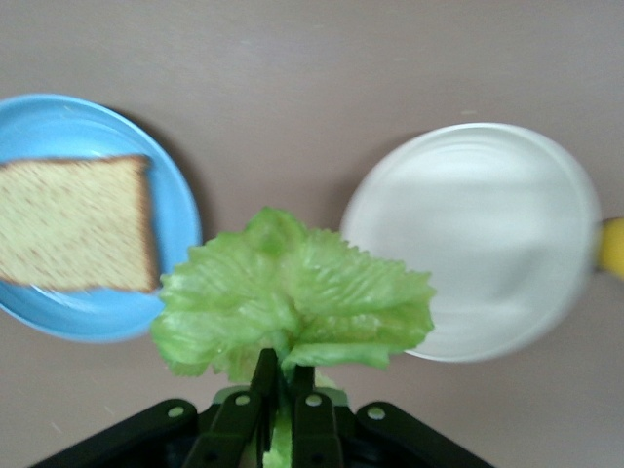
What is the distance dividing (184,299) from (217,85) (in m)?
0.209

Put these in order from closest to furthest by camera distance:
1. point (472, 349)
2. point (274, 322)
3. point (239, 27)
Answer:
point (274, 322) → point (239, 27) → point (472, 349)

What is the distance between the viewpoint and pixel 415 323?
145 mm

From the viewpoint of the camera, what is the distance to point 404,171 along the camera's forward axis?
1.011 feet

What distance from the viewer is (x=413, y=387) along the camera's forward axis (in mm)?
384

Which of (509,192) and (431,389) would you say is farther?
(431,389)

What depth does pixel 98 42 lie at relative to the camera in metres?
0.287

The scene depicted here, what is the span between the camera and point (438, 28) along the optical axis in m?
0.283

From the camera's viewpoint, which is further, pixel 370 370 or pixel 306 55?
pixel 370 370

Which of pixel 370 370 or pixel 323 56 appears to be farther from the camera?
pixel 370 370

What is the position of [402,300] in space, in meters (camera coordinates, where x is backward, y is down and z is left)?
(-0.148, 0.026, -0.034)

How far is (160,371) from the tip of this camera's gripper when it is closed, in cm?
27.2

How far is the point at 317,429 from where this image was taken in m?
0.100

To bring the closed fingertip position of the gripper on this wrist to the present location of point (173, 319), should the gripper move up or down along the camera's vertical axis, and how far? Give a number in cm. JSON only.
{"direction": "up", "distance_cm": 2.7}

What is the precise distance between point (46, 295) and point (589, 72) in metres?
0.487

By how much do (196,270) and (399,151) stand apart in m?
0.205

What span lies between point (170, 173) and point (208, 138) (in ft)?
0.138

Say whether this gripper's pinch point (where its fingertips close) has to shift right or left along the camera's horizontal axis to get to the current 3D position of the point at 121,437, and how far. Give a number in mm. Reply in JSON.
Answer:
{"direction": "left", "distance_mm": 41}

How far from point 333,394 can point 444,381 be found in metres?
0.296

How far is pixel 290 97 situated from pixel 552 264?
0.259 m

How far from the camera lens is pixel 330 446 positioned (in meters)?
0.090

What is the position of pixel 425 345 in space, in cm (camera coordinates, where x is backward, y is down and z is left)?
(-34.4, 10.1, -10.2)

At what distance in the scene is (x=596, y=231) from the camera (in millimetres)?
326

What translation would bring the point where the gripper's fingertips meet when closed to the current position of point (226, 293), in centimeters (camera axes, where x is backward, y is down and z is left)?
(2.0, -3.7, 2.3)

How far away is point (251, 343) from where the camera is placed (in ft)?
0.473

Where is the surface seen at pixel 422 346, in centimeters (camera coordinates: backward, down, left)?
(-34.4, 10.2, -9.9)

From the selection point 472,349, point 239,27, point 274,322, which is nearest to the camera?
point 274,322
